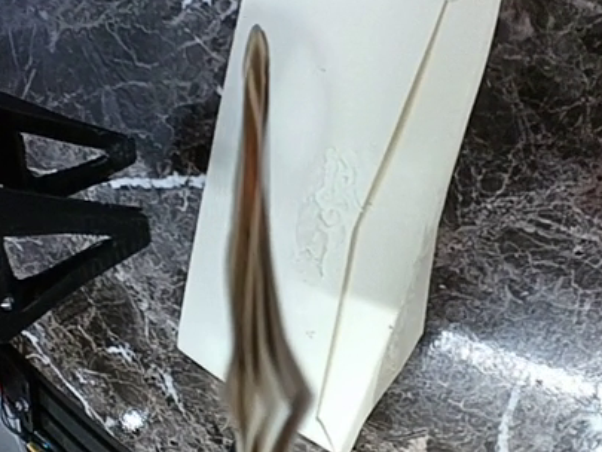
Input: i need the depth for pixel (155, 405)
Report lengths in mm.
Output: 304 mm.
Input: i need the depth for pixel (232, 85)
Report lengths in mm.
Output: 228 mm.
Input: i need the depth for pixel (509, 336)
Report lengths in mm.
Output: 179 mm.
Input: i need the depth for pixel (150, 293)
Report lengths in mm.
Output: 285 mm.
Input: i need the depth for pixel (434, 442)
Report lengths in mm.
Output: 202 mm.
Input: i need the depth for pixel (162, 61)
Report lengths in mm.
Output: 250 mm.
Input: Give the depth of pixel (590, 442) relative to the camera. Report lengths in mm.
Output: 165 mm.
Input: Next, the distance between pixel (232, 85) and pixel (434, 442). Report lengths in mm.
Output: 183 mm.
